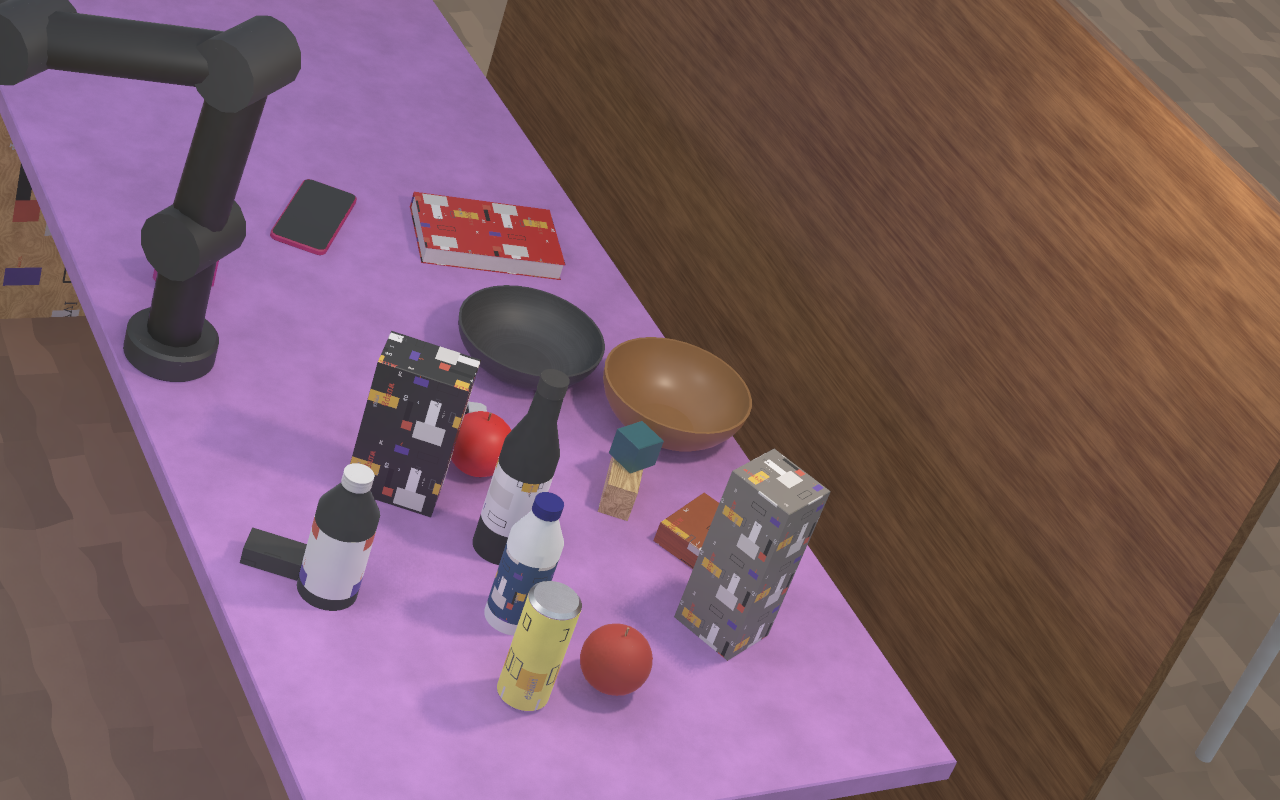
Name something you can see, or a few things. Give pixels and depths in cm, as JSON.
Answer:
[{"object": "box", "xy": [413, 420], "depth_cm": 236.4}, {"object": "bottle", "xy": [526, 561], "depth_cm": 226.6}]

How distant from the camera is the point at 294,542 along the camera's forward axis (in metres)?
2.307

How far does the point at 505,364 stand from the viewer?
2686 mm

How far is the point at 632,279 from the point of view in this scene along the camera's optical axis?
3.320 meters

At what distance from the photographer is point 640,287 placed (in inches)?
129.96

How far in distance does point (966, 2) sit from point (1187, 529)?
2.215ft

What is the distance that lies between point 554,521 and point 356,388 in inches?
16.39

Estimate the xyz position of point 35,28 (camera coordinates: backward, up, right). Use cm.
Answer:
(-224.0, 36.6, -59.5)

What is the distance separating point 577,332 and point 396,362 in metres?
0.438

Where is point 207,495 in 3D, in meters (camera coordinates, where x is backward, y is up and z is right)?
(-2.360, -0.099, -0.448)

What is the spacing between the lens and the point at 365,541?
223.3cm

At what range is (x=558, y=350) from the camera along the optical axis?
8.963 ft

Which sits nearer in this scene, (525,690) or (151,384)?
(525,690)

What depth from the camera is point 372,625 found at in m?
2.277

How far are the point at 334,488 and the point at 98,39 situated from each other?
0.505 m

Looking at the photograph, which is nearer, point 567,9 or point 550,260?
point 550,260

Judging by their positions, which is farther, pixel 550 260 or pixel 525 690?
pixel 550 260

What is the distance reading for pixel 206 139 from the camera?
232.7cm
